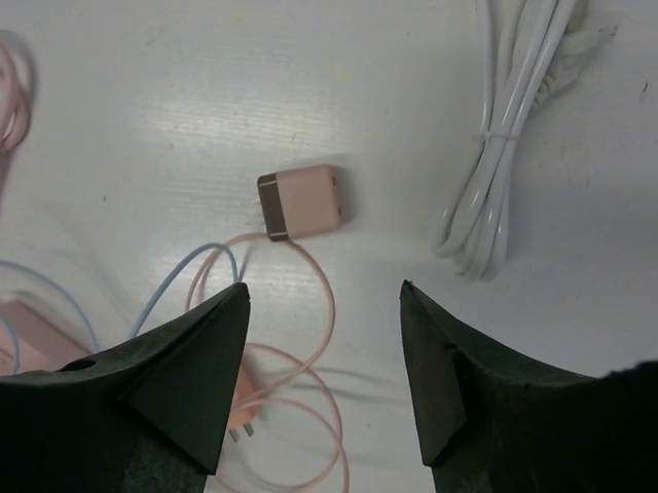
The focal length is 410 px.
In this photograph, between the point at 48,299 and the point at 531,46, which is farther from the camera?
the point at 48,299

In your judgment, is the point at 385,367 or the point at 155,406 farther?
the point at 385,367

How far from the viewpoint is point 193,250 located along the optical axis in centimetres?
28.1

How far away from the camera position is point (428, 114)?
242 mm

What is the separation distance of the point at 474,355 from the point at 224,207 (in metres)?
0.222

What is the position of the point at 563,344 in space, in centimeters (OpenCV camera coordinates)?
(14.4, 6.4, 25.5)

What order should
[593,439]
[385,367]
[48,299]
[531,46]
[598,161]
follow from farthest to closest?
[48,299] → [385,367] → [598,161] → [531,46] → [593,439]

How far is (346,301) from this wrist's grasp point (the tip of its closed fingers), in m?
0.124

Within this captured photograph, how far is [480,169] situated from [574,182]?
7.1 cm

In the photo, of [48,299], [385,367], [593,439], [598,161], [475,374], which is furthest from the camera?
[48,299]

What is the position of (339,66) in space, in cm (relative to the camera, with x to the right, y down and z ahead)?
(0.2, -10.8, 24.4)

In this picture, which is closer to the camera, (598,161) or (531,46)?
(531,46)

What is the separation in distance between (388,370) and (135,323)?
0.189m

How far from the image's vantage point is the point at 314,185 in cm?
23.3

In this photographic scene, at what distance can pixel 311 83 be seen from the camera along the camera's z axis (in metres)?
0.249

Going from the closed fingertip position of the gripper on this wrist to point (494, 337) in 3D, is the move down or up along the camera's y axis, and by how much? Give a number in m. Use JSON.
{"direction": "down", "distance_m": 0.042}

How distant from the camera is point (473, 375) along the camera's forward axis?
0.232 ft

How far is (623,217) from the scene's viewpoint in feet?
0.776

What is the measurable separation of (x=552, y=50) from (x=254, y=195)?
0.187 m

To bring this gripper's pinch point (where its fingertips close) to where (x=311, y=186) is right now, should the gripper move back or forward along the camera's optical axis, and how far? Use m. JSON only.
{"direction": "forward", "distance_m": 0.084}

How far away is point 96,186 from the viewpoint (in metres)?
0.283

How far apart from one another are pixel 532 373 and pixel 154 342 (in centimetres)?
7.8

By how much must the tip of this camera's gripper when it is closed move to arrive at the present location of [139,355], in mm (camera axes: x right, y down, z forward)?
(-35, 4, -67)

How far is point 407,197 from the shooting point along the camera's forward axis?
253 mm

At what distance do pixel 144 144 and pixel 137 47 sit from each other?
0.061 meters

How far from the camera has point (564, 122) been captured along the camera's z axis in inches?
9.13

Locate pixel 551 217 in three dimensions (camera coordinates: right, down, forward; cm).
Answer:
(13.0, -1.6, 24.2)
